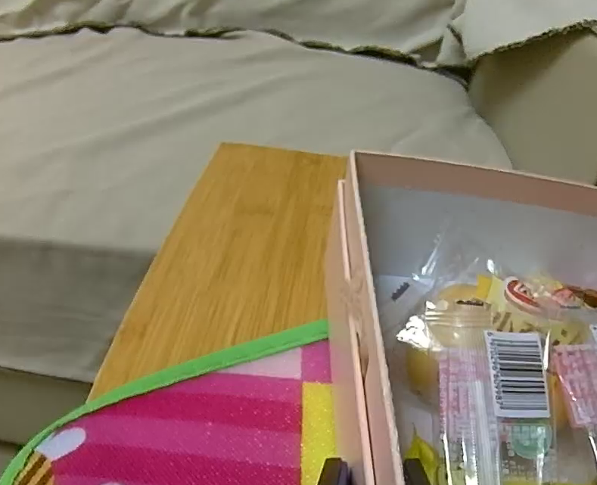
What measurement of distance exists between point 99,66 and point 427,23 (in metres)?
0.526

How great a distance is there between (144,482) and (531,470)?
12.4 centimetres

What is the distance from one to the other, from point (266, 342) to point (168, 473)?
3.05 inches

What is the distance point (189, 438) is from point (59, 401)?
1.468 ft

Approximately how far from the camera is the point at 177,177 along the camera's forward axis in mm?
514

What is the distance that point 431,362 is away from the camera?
17.6cm

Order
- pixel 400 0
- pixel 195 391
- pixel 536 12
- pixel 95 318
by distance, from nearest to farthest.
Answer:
pixel 195 391
pixel 95 318
pixel 536 12
pixel 400 0

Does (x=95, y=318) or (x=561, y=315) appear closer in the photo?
(x=561, y=315)

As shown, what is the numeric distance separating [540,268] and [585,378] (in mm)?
96

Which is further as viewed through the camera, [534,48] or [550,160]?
[534,48]

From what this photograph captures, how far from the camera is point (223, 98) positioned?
25.60 inches

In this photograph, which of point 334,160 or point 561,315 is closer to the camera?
point 561,315

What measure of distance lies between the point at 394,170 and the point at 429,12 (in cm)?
76.1

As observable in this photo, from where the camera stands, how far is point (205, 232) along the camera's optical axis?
1.038 ft

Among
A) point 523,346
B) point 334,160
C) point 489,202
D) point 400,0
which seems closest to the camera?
point 523,346

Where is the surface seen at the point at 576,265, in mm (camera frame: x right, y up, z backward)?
(138, -8, -260)

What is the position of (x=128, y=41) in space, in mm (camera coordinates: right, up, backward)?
(-279, 332, -855)

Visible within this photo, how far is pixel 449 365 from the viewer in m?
0.171

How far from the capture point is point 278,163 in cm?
39.5

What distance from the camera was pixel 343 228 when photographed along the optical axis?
211 millimetres

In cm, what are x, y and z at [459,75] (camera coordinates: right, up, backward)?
(25.7, 28.4, -88.7)

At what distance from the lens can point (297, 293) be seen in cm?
27.6

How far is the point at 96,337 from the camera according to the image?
50.6cm
